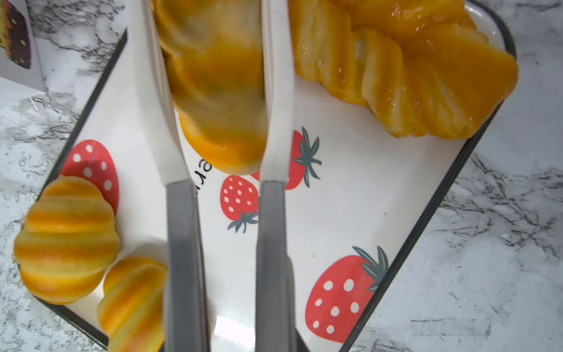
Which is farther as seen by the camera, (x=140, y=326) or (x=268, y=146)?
(x=140, y=326)

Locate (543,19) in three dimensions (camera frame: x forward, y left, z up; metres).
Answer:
(0.245, -0.191, 0.108)

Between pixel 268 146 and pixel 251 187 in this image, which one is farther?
pixel 251 187

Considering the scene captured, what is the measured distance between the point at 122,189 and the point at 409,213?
0.754 ft

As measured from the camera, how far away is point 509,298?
24.4cm

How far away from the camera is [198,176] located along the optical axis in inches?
8.77

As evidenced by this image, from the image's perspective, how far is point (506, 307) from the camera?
0.244m

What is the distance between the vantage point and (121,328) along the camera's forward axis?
0.562ft

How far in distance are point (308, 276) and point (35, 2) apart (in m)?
0.321

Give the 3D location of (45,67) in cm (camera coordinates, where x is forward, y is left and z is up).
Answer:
(21.6, 20.6, 8.9)

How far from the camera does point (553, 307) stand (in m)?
0.246

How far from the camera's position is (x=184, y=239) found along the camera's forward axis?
6.5 centimetres

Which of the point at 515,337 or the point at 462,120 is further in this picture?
the point at 515,337

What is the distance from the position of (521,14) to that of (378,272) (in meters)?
0.210

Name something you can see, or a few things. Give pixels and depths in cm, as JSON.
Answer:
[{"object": "tray", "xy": [368, 198], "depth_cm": 23.3}, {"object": "long braided loaf", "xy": [404, 50], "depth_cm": 20.4}, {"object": "fake bread", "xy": [217, 68], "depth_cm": 10.5}]

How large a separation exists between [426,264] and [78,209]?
26.7cm

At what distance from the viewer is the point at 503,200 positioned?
243 millimetres

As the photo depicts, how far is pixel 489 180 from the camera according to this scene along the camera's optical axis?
242 millimetres
